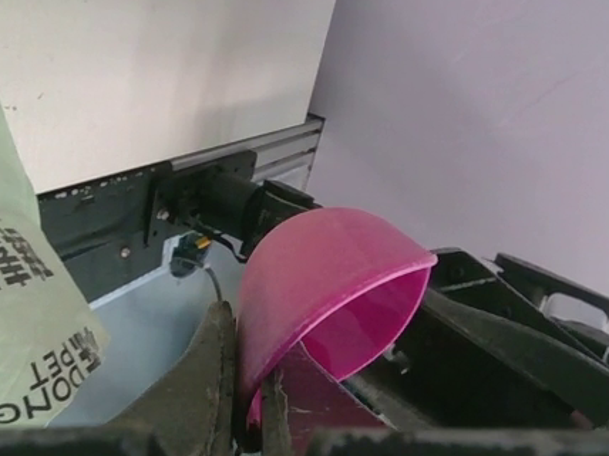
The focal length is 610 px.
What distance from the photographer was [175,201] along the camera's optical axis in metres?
0.60

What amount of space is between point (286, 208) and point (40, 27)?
27.2 cm

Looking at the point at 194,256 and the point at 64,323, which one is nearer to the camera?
the point at 64,323

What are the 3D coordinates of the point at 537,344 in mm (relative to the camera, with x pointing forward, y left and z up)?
(262, -96, -49)

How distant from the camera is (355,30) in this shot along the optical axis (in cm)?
86.4

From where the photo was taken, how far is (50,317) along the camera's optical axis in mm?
173

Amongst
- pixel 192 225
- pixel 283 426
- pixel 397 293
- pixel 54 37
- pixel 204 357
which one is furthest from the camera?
pixel 192 225

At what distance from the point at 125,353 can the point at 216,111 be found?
27.7 cm

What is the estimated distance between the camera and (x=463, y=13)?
80.3 cm

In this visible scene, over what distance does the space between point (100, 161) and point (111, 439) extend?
19.39 inches

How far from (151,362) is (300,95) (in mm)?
395

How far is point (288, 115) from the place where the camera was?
80.9 centimetres

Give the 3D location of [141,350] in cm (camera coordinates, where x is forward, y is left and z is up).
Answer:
(67.9, 18.6, -13.9)

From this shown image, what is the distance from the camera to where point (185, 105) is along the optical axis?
0.58 m

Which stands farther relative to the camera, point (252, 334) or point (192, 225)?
point (192, 225)

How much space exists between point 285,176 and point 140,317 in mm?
322

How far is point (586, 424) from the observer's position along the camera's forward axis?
262 mm

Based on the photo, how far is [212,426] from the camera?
7.4 cm

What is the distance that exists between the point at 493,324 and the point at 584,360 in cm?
3.9

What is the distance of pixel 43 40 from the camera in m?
0.39

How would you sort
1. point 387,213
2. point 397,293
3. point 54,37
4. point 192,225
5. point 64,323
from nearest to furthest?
point 397,293
point 64,323
point 54,37
point 192,225
point 387,213

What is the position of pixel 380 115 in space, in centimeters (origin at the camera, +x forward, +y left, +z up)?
(88.5, -10.6, 16.0)

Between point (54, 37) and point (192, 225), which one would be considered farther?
point (192, 225)
